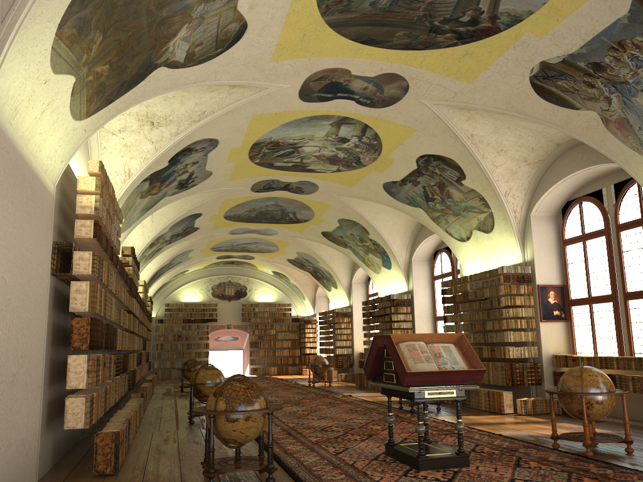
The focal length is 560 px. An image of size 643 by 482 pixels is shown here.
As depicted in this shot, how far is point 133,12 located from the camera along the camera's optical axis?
6940mm

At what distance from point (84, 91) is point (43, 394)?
4.36 meters

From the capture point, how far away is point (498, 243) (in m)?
16.3

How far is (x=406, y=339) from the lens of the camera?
8409 millimetres

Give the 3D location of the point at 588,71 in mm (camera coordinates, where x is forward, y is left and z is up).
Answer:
(10166, -4867, 3293)

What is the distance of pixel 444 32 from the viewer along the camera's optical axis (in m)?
10.2

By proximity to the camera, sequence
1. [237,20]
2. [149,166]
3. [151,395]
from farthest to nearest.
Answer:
[151,395] → [149,166] → [237,20]

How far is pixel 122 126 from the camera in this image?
11788 millimetres

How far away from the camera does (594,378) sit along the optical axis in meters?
9.07

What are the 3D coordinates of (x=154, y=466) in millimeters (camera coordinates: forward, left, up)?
(8741, 2618, -3369)

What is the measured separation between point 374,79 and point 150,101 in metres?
4.73

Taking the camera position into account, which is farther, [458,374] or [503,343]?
[503,343]

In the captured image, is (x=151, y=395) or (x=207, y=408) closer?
(x=207, y=408)

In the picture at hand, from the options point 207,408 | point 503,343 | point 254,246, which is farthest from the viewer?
point 254,246

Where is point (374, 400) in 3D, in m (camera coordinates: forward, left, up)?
(18.54, -1.77, -4.95)

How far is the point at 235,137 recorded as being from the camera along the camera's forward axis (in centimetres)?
1415

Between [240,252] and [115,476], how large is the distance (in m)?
25.6

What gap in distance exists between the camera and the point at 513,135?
1362 cm

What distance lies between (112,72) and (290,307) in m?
32.2

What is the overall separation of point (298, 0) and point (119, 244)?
6.46 meters

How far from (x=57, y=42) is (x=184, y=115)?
19.6ft

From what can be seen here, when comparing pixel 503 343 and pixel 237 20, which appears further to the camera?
pixel 503 343

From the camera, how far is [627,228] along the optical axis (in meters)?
13.1
